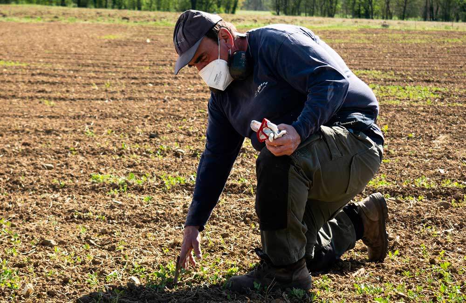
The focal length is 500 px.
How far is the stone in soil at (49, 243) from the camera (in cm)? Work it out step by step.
Opposite edges: (40, 242), (56, 244)
Actual size: about 12.0 cm
Size in the image = sqrt((56 - 40)^2 + (244 - 242)^2) = 16 px
Distance = focal length * actual size / size in the image = 500 * 12.0 / 16 = 375.0 cm
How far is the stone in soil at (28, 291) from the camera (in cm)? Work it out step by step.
Opposite edges: (32, 284), (23, 296)
Actual size: about 8.7 cm
Size in the image = sqrt((32 - 23)^2 + (296 - 284)^2) = 15 px
Distance = focal length * actual size / size in the image = 500 * 8.7 / 15 = 290.0 cm
